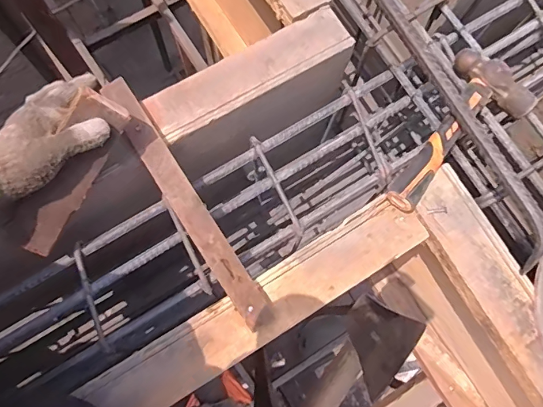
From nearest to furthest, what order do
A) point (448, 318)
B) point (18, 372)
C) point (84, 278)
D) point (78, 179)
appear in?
point (18, 372), point (78, 179), point (84, 278), point (448, 318)

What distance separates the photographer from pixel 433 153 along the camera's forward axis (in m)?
0.531

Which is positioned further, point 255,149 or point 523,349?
point 255,149

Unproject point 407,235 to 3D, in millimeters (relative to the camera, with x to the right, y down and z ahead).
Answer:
(166, 39, 531)

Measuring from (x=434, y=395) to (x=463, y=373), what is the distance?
0.228 ft

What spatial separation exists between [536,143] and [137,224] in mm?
608

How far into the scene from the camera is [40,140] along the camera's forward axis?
0.446 m

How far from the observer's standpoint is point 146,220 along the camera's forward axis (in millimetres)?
580

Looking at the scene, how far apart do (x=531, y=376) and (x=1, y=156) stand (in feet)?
2.026

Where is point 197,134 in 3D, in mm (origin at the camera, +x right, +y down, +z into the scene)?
(-99, -92, 583)

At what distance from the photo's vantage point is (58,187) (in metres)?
0.499

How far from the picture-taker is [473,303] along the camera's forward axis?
1.712 ft

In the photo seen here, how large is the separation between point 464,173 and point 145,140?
1.374 feet

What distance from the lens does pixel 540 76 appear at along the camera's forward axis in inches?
25.11

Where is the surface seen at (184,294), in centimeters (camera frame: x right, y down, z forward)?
(-11.1, 11.6, 55.7)

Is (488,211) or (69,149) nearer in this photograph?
(69,149)

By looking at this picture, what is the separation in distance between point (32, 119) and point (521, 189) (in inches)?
21.50

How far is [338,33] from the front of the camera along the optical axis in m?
0.594

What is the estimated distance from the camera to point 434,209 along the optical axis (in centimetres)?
53.6

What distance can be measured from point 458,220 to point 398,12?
11.22 inches

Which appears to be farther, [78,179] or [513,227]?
[513,227]

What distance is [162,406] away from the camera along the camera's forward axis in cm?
48.3

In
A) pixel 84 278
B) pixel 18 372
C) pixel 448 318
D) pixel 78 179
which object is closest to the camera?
pixel 18 372
